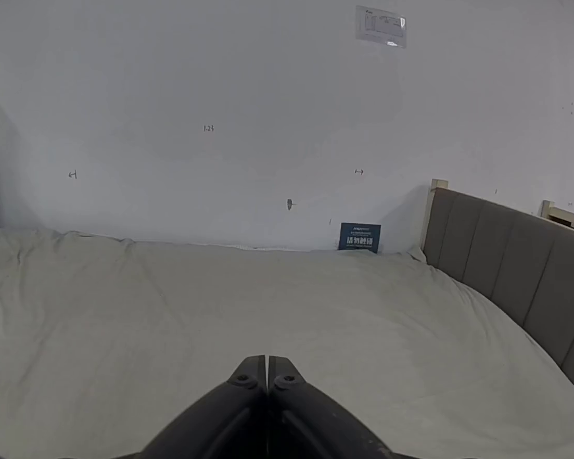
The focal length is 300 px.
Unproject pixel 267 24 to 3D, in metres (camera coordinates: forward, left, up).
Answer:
(1.000, 0.068, 0.819)

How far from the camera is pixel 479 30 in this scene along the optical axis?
102.6cm

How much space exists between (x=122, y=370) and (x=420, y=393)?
0.531 meters

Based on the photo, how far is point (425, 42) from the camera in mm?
1046

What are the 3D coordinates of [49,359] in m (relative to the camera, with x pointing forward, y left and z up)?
(0.397, 0.441, -0.245)

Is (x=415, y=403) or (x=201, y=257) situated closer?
(x=415, y=403)

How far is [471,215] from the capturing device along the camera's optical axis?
85.5 cm

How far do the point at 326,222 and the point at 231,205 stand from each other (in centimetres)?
39.6

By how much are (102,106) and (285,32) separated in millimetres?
825

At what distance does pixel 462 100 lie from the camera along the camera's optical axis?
3.675 feet

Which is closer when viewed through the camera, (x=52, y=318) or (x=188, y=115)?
(x=52, y=318)

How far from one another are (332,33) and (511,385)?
127.7 cm

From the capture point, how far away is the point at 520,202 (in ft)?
4.130

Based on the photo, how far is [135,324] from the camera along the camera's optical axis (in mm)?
569

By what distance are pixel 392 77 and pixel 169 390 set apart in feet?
4.219

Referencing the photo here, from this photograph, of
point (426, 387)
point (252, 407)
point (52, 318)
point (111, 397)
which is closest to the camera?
point (252, 407)

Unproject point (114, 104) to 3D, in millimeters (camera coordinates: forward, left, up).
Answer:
(1034, 719, 531)

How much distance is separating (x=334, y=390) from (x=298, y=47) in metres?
1.156

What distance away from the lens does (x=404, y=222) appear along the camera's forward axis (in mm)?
1246

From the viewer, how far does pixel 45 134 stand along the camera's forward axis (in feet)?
3.379

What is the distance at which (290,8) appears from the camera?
0.985 m

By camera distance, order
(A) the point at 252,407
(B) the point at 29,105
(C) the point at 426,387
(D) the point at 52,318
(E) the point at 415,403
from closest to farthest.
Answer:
(A) the point at 252,407, (E) the point at 415,403, (C) the point at 426,387, (D) the point at 52,318, (B) the point at 29,105

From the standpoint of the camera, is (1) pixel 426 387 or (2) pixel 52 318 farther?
(2) pixel 52 318
